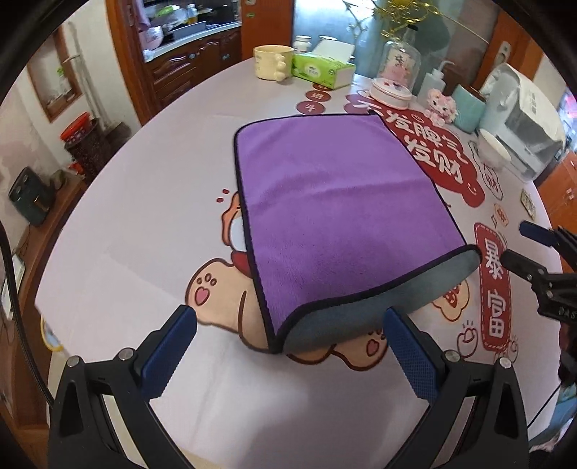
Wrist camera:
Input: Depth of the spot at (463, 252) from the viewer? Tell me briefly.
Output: Around 0.221 meters.
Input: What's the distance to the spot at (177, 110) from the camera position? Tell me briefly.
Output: 0.366 meters.
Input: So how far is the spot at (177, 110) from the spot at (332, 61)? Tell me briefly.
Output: Best guess: 0.368 meters.
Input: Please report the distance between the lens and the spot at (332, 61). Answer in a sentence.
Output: It's 0.383 meters away.
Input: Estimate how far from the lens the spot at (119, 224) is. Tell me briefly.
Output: 0.237 meters, roughly.
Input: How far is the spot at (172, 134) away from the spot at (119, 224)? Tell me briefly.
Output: 0.193 meters or so.
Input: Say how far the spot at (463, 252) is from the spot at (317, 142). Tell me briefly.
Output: 0.261 meters
